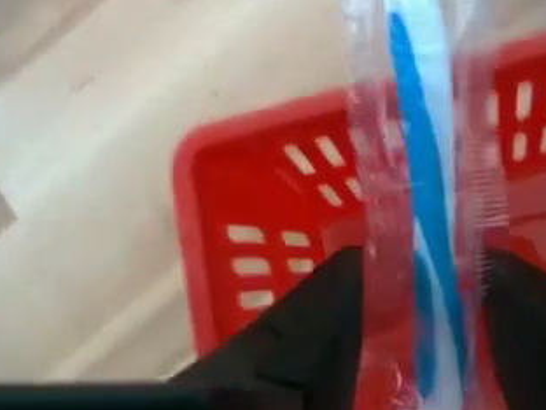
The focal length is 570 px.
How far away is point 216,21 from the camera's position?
0.182 meters

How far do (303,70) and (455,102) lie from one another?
0.095 m

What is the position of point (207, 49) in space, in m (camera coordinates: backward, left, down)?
(-0.181, 0.020, -0.049)

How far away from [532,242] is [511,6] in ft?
0.222

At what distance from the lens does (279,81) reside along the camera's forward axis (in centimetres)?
17.2

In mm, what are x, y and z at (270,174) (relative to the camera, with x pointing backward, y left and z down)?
(-126, 0, -7)

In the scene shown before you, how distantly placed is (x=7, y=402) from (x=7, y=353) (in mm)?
165

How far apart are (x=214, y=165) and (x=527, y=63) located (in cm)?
6.2

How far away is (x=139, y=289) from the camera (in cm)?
17.8

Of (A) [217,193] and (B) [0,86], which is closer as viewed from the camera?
(A) [217,193]

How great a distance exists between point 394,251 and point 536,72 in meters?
0.044

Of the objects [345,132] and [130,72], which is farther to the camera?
[130,72]

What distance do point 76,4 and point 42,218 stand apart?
0.234 feet

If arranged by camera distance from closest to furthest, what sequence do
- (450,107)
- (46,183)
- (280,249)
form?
(450,107) < (280,249) < (46,183)

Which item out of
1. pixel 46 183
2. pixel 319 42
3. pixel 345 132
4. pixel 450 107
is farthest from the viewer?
pixel 46 183

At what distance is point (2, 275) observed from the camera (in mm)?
194

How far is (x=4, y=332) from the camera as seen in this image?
0.191m

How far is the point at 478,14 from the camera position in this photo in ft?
0.262

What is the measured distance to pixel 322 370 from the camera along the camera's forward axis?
7.0 centimetres

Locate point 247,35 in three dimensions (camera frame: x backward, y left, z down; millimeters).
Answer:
(-177, 7, -52)

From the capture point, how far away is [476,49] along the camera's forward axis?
81mm

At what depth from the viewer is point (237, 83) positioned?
17.6cm
